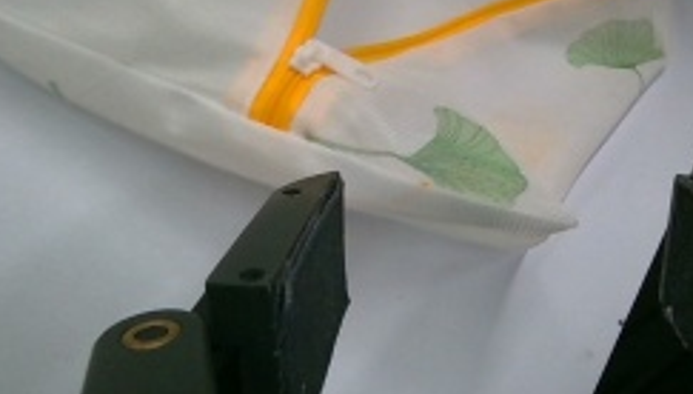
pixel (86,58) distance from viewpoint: 7.5 inches.
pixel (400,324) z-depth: 7.4 inches.
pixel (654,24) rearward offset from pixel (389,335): 3.9 inches.
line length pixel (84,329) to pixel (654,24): 10.7 inches.
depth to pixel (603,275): 8.4 inches.
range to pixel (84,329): 6.7 inches.
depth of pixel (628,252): 8.7 inches.
